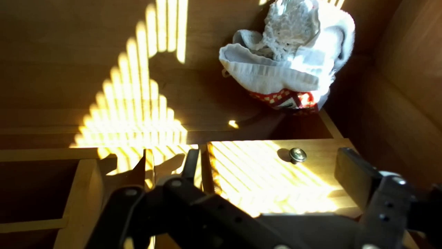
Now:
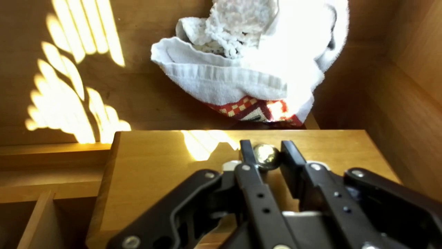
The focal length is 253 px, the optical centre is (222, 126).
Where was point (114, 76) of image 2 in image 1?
[174, 70]
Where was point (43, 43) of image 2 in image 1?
[128, 41]
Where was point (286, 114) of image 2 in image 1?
[310, 103]
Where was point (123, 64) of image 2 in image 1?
[183, 61]
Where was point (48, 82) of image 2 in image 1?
[120, 72]
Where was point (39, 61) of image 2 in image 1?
[120, 54]
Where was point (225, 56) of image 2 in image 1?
[273, 59]
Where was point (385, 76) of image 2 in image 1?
[372, 80]
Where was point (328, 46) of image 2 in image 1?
[338, 56]
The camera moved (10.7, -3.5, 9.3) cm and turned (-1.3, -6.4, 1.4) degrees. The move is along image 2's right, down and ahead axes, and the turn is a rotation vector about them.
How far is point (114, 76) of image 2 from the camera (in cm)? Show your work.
Match in image 1: (174, 70)
Lens distortion: small
Corrected for the turn = (174, 70) rotated by (1.3, 6.4, -1.4) degrees = (201, 66)
Shift in x = 201 - 114 = 87 px
Pixels from centre = 201 - 222 = -21 px
Depth = (focal length * move right - pixels from centre * move ahead) / shift = (253 * 10.7 - (-21) * 9.3) / 87 = (2707.1 - (-195.3)) / 87 = 2902.4 / 87 = 33.4 cm
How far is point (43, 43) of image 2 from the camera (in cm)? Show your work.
Match in image 1: (128, 41)
Lens distortion: small
Corrected for the turn = (128, 41) rotated by (1.3, 6.4, -1.4) degrees = (156, 40)
Shift in x = 156 - 43 = 113 px
Pixels from centre = 156 - 222 = -66 px
Depth = (focal length * move right - pixels from centre * move ahead) / shift = (253 * 10.7 - (-66) * 9.3) / 113 = (2707.1 - (-613.8)) / 113 = 3320.9 / 113 = 29.4 cm
